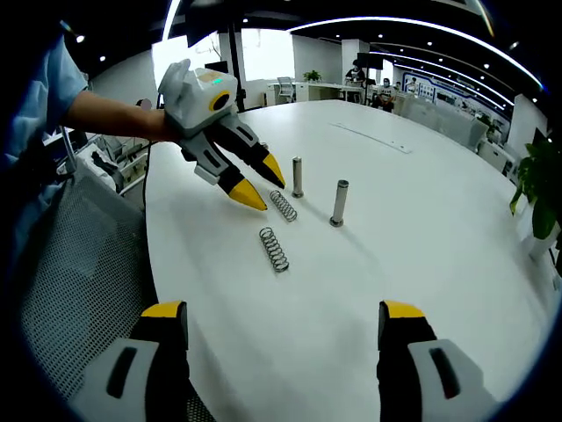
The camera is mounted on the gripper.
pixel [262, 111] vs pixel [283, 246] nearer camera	pixel [283, 246]
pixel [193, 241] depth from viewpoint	0.21m
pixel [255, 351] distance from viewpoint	0.12m
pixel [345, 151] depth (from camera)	0.38m
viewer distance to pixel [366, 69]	2.51m
